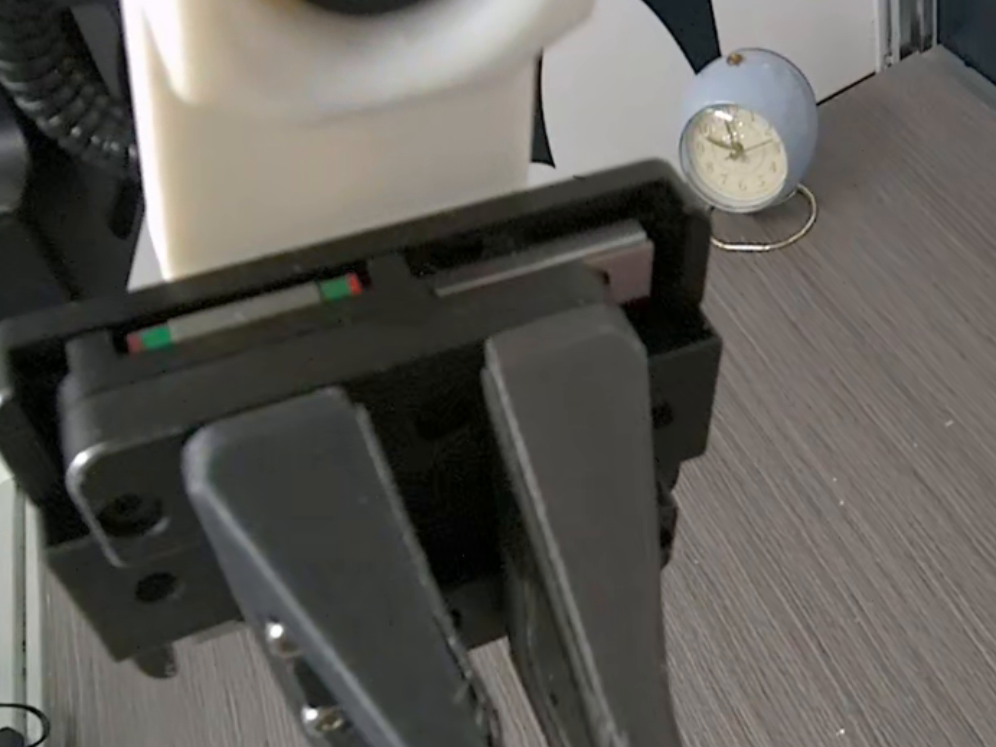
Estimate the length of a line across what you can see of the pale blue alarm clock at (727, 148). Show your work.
Real span ≈ 8.3 cm
Opposite edges: (678, 147), (813, 151)
Span in the image = √((813 - 678)² + (151 - 147)²) = 135 px
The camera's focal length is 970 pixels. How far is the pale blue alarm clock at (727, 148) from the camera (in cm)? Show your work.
Distance from the camera = focal length × real span / span in the image = 970 × 8.3 / 135 = 59.6 cm
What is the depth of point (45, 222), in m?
0.175
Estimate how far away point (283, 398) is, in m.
0.120
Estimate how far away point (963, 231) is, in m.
0.598
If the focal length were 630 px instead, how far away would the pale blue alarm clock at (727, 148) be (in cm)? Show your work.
Distance from the camera = focal length × real span / span in the image = 630 × 8.3 / 135 = 38.7 cm
